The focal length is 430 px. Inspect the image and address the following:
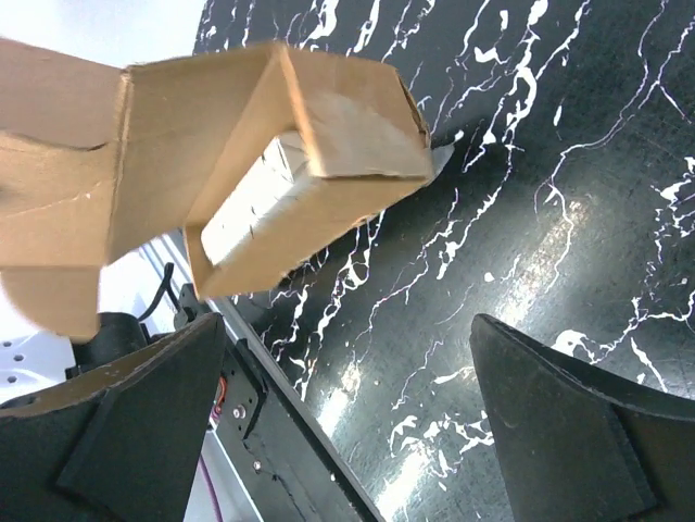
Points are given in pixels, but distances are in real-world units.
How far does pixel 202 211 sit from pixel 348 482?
0.815 ft

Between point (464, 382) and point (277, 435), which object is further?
point (277, 435)

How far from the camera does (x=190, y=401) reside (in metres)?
0.117

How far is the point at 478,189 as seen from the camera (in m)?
0.258

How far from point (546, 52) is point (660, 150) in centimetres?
8.0

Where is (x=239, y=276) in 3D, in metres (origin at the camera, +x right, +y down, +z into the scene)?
(-0.093, 0.009, 0.353)

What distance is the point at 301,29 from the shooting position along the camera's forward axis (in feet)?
1.233

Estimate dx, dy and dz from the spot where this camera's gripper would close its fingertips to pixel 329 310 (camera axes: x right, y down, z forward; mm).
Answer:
(-17, 18, 205)

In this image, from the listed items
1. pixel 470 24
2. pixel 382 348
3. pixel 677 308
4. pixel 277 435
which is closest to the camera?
pixel 677 308

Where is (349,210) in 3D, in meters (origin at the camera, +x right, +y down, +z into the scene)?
(-0.001, -0.030, 0.235)

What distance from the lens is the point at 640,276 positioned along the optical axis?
0.655ft

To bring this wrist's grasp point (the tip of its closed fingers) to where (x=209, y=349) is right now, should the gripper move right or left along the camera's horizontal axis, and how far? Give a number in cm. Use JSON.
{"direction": "left", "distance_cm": 4.3}

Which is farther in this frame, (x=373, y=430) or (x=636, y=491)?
(x=373, y=430)

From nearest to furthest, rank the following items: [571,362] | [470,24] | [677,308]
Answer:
[571,362]
[677,308]
[470,24]

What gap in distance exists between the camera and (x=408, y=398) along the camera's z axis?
0.976ft

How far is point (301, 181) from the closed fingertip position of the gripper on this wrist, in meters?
0.120

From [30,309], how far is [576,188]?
1.244ft

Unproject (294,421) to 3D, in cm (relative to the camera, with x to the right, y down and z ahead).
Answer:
(-5.2, 14.3, 38.9)

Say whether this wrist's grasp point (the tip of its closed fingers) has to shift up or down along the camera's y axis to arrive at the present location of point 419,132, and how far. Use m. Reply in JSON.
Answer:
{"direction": "up", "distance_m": 0.088}

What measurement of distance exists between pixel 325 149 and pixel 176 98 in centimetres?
7.0

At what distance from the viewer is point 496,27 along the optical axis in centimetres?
24.8

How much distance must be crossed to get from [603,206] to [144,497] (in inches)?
8.76

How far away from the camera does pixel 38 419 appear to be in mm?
61

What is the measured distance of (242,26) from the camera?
44.3cm

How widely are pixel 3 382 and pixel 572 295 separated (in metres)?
0.400

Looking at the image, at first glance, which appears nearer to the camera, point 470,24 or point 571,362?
point 571,362

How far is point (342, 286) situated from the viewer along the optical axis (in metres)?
0.343
